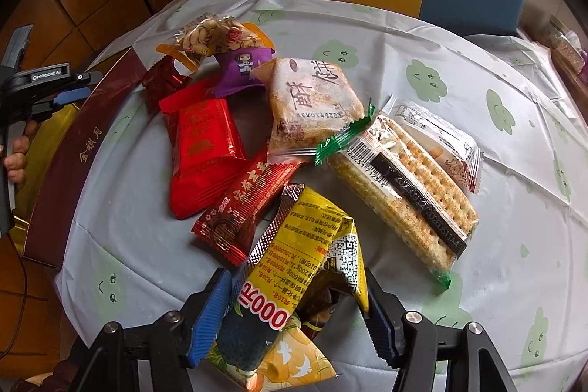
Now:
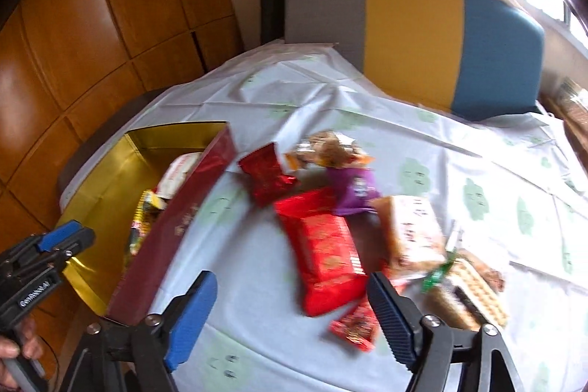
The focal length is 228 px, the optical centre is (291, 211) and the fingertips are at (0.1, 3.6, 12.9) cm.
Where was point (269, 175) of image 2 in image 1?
[162, 80]
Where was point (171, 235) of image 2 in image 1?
[77, 163]
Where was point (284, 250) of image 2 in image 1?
[164, 149]
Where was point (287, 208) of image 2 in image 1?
[168, 104]
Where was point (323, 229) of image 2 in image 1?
[197, 115]
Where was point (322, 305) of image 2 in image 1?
[187, 201]
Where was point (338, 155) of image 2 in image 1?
[220, 36]
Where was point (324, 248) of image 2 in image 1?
[194, 133]
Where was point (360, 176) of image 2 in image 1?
[248, 53]
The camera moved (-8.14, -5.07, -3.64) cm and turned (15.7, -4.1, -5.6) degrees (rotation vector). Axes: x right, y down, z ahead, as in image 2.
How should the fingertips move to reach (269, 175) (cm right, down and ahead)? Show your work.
In image 1: (162, 80)
Lens distortion: too large to triangulate
Depth by eye ≈ 24.9 cm
Right of the camera = (x − centre x) × depth ÷ focal length = (269 − 291) × 24.9 ÷ 228 = -2.4 cm
Down from the camera = (y − centre y) × depth ÷ focal length = (175 − 211) × 24.9 ÷ 228 = -3.9 cm
Offset = (right, down, depth) − fingertips = (-2.4, -3.9, 24.9) − (0.1, 3.6, 12.9) = (-2.5, -7.5, 12.0) cm
Is that point where the fingertips would close? no
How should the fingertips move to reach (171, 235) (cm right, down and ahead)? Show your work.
In image 1: (77, 163)
Lens distortion: too large to triangulate
Depth by eye ≈ 21.0 cm
Right of the camera ≈ -12.3 cm
Down from the camera ≈ 2.4 cm
Offset = (right, down, depth) − fingertips = (-12.3, 2.4, 21.0) − (0.1, 3.6, 12.9) = (-12.4, -1.2, 8.1) cm
Is that point where the fingertips would close? no
